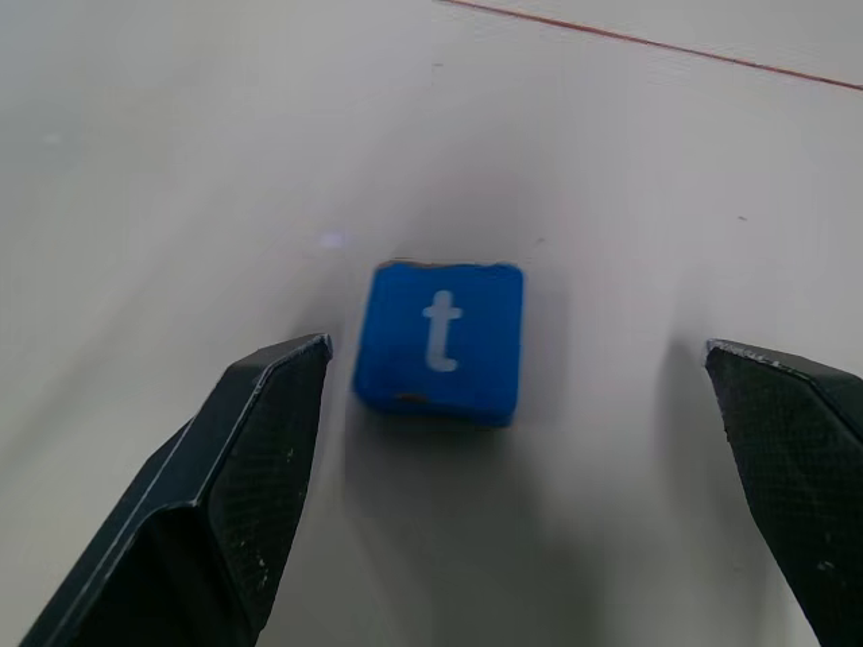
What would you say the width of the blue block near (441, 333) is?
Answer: Approx. 2.8 centimeters
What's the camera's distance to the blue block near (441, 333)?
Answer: Approx. 9.6 centimeters
